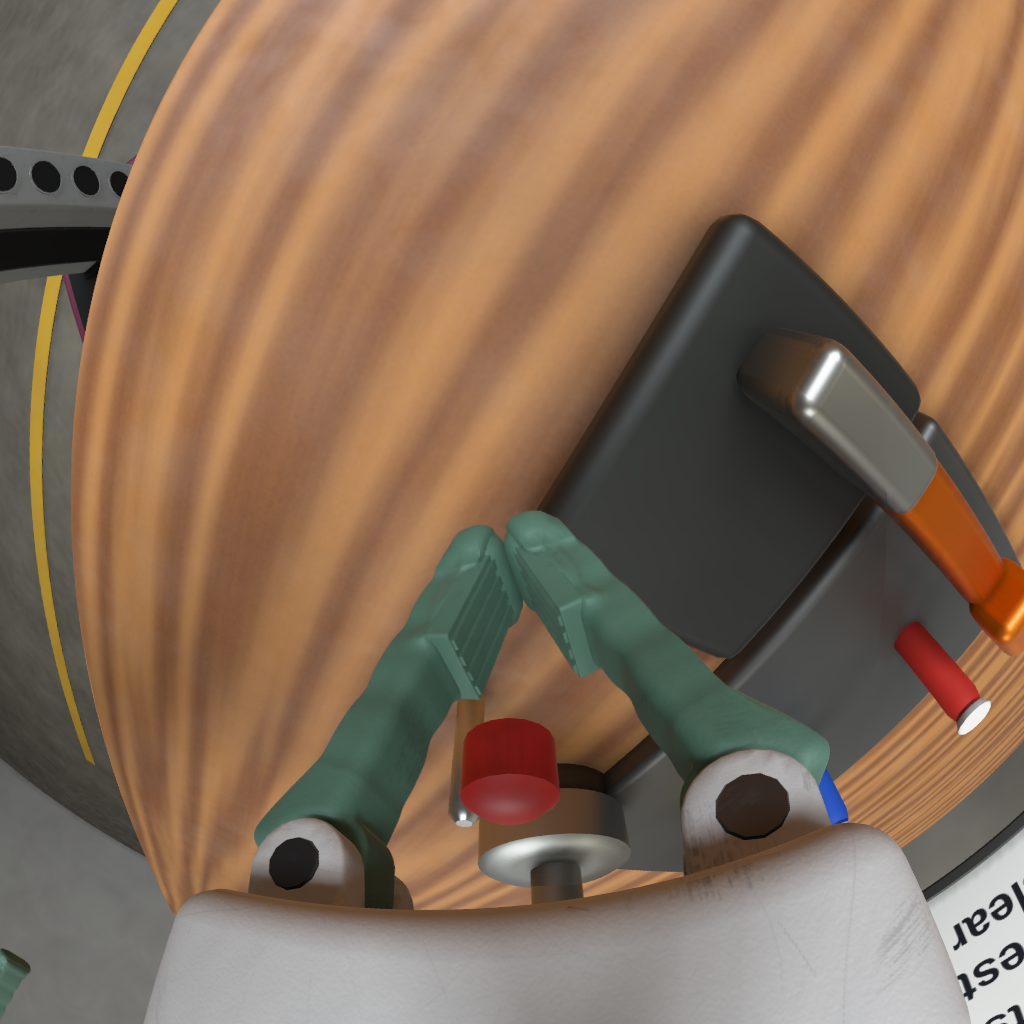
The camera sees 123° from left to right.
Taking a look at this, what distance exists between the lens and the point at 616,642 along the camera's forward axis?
84mm

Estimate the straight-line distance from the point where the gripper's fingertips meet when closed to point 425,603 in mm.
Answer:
33

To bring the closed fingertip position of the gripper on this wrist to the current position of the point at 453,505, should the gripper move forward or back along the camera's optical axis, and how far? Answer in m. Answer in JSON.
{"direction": "forward", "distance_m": 0.083}

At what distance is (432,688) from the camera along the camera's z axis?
9.5 centimetres

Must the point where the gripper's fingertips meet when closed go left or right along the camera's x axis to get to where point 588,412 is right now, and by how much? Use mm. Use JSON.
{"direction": "right", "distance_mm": 32}

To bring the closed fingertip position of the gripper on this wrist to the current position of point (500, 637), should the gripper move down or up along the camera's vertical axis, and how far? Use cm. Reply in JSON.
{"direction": "down", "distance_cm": 1.8}

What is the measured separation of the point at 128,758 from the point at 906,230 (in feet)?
2.47

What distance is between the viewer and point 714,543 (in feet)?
0.64

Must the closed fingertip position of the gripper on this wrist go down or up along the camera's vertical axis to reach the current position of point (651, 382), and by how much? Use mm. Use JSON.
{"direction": "up", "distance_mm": 61}

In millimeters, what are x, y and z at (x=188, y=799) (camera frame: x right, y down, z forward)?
(-351, 312, 367)

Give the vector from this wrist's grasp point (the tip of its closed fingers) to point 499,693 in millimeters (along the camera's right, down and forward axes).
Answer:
(-8, 96, 138)

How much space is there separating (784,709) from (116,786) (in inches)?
131.34

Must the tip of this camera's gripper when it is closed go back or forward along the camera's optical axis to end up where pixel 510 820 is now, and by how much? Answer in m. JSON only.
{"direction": "back", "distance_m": 0.028}

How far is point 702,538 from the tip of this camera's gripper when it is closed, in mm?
100

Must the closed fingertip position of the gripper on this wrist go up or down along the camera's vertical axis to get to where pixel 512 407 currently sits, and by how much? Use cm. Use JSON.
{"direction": "up", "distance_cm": 5.8}

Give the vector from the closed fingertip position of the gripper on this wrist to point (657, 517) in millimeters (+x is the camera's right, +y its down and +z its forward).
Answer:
(59, -11, 53)

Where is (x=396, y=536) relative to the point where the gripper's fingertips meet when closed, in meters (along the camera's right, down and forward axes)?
(-0.056, -0.002, 0.089)

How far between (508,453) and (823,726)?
1.021 feet

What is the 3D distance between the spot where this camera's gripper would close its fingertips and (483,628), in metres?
0.03

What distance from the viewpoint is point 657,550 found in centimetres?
19.5
